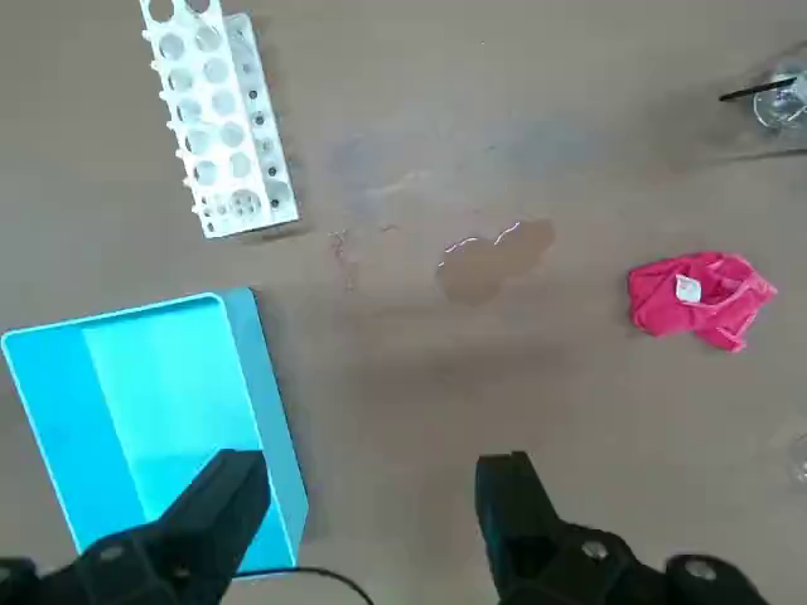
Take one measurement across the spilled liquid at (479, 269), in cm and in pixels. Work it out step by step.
Actual size ~ 13.1 cm
Endpoints: (439, 283), (549, 246)
Size in pixels = sqrt((549 - 439)**2 + (283 - 246)**2) = 116 px
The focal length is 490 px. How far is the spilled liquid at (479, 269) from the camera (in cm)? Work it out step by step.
Distance from the camera = focal length * actual size / size in pixels = 490 * 13.1 / 116 = 55.3 cm
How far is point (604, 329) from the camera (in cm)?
56.9
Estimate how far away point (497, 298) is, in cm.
56.7
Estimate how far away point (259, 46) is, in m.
0.522
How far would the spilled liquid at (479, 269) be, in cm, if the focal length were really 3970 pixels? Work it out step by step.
Distance from the camera = focal length * actual size / size in pixels = 3970 * 13.1 / 116 = 448.3 cm
